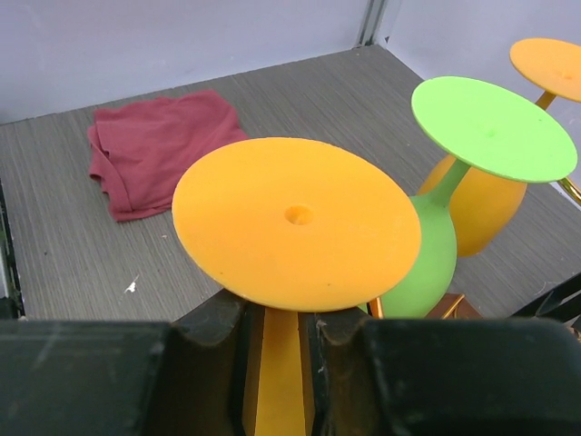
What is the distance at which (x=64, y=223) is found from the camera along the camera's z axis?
16.34 inches

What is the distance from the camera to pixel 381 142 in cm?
56.2

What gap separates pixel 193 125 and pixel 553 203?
54.0 centimetres

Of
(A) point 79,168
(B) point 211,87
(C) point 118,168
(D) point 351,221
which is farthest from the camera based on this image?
(B) point 211,87

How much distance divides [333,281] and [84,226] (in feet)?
1.33

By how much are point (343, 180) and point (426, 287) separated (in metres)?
0.14

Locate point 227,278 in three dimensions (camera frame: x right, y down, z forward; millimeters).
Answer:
(-15, 14, 91)

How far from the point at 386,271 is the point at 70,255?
0.40m

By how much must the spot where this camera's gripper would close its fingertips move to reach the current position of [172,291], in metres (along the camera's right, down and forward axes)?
(-0.119, 0.056, 0.232)

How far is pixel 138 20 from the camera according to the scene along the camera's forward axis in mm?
543

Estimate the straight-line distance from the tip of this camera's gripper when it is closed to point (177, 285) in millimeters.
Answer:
268

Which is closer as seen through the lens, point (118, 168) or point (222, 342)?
point (222, 342)

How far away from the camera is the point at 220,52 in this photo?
2.129ft

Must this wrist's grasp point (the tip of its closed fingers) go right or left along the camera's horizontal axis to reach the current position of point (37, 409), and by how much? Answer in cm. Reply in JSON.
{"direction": "left", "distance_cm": 1.9}

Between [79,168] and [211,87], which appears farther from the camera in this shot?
[211,87]

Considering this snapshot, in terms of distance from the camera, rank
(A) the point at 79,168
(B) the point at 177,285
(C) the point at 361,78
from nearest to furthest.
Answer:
1. (B) the point at 177,285
2. (A) the point at 79,168
3. (C) the point at 361,78

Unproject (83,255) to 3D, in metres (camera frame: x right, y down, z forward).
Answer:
(-0.225, 0.037, 0.394)

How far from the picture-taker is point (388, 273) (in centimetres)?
9.8

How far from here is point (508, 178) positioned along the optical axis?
14.1cm

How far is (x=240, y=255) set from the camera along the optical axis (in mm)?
95

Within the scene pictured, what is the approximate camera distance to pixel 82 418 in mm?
29

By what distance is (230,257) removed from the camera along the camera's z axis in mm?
94

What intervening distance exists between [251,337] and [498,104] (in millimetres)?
163

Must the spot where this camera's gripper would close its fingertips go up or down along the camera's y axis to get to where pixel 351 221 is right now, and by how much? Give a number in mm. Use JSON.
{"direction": "up", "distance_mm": 18}

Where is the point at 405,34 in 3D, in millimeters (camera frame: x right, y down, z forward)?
(240, -377, 709)

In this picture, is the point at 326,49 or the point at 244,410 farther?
the point at 326,49

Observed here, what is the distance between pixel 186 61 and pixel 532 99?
0.57m
